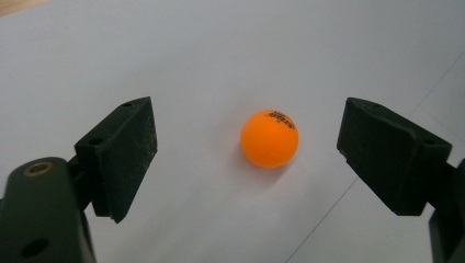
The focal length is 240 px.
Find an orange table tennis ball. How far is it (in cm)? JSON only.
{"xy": [270, 134], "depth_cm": 15.0}
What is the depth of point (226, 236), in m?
0.154
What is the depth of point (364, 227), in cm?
16.9
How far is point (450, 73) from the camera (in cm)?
25.3
